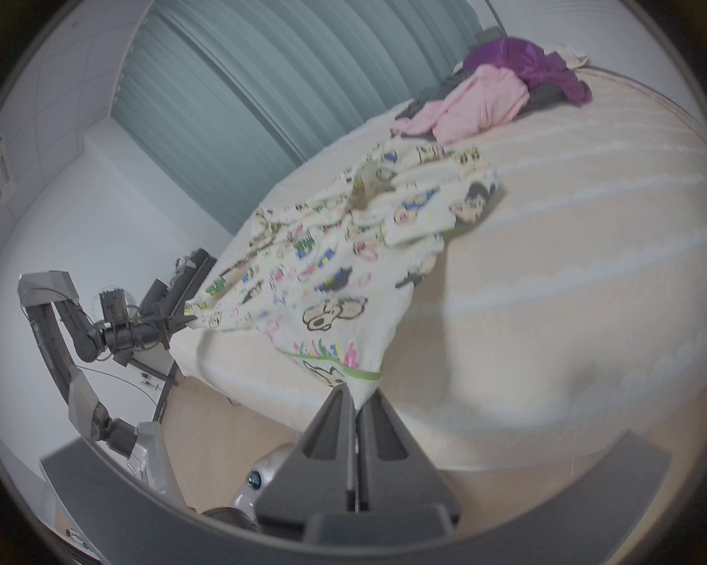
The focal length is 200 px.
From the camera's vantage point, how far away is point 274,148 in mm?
1467

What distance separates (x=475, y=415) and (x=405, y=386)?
0.048 m

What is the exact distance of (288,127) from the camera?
4.329 feet

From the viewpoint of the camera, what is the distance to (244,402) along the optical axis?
25.1 centimetres

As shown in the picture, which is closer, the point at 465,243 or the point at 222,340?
the point at 465,243

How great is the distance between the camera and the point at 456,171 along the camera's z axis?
176mm

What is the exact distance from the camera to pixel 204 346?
37.5 centimetres

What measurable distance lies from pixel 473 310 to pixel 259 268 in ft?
1.316

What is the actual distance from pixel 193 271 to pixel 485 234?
8.916ft

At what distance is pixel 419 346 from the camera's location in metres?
0.130

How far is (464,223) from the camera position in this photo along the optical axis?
0.158 m

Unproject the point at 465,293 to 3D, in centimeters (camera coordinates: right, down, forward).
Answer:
(8.3, 0.8, 13.2)

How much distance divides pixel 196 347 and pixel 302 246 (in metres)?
0.393

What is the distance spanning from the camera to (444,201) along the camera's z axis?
6.61 inches

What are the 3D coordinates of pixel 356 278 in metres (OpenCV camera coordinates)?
(0.003, -0.004, 0.183)

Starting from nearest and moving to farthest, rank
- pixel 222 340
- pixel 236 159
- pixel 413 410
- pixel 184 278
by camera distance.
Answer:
pixel 413 410, pixel 222 340, pixel 236 159, pixel 184 278

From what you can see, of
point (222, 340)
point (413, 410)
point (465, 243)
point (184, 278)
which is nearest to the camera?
point (413, 410)

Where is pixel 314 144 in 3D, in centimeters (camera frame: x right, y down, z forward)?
(-32.3, -116.6, 143.3)

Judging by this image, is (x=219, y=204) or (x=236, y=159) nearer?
(x=236, y=159)

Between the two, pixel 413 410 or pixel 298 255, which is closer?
pixel 413 410

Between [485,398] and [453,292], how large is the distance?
0.252 ft

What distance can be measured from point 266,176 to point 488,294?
6.993 feet

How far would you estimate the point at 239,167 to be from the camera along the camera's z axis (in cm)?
163.0
